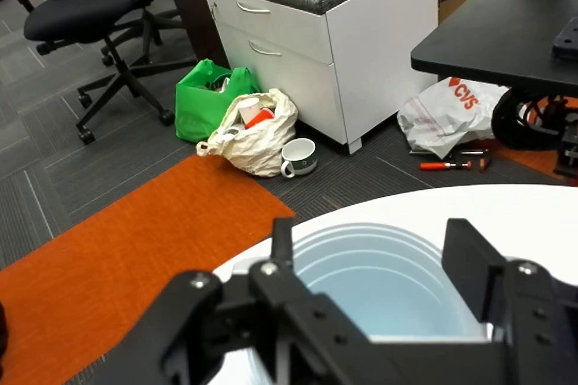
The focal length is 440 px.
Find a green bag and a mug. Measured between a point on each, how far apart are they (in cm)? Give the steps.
Green bag: at (194, 114), depth ≈ 161.0 cm
Mug: at (304, 166), depth ≈ 141.2 cm
Offset across the image ≈ 44.6 cm
Depth offset = 161.0 − 141.2 = 19.8 cm
Straight-line distance = √(offset across the image² + depth offset²) = √(44.6² + 19.8²) = 48.8 cm
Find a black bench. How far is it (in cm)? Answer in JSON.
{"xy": [492, 49], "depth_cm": 47.2}
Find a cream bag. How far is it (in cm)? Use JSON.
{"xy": [257, 146], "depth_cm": 140.8}
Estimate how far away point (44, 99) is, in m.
2.28
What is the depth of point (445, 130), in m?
1.33
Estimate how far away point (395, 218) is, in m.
0.34
